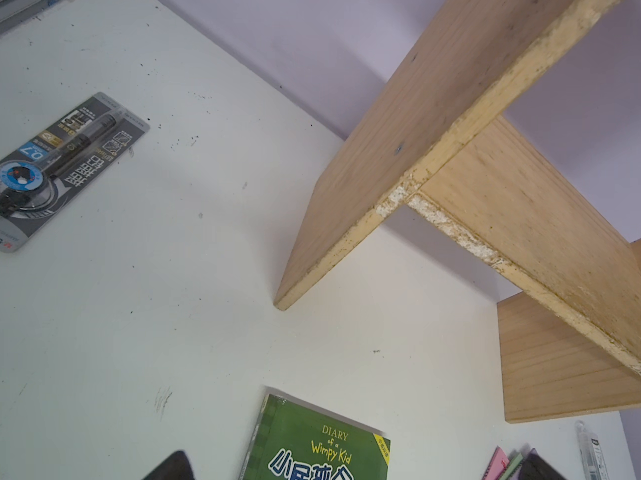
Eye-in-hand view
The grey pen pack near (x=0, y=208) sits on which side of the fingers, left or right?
Pretty sure it's left.
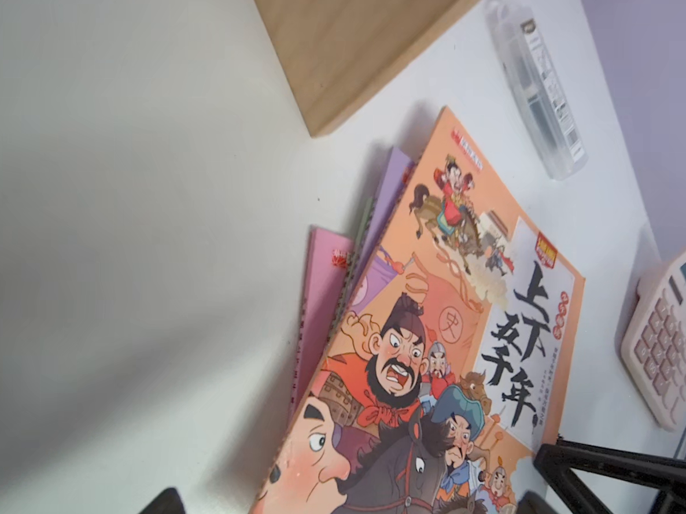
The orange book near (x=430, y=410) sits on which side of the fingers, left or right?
Pretty sure it's right.
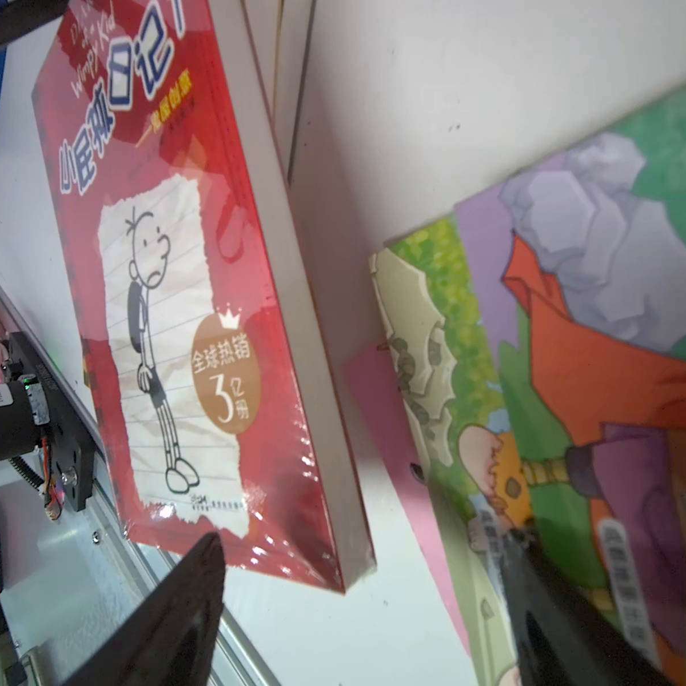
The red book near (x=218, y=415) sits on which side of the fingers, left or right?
Pretty sure it's left.
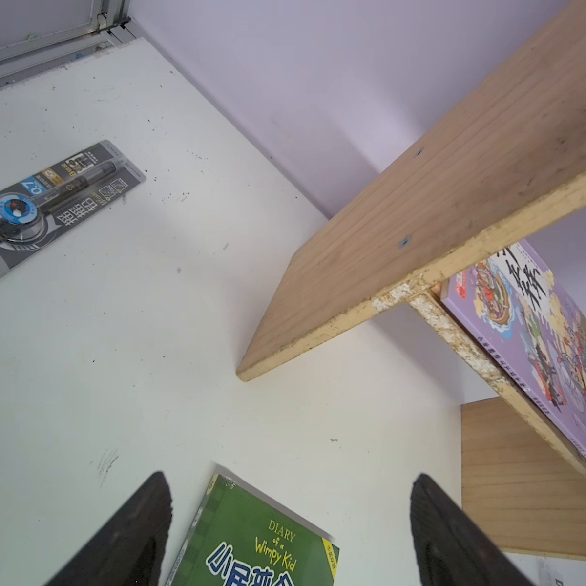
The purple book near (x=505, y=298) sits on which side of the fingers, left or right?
Pretty sure it's right.
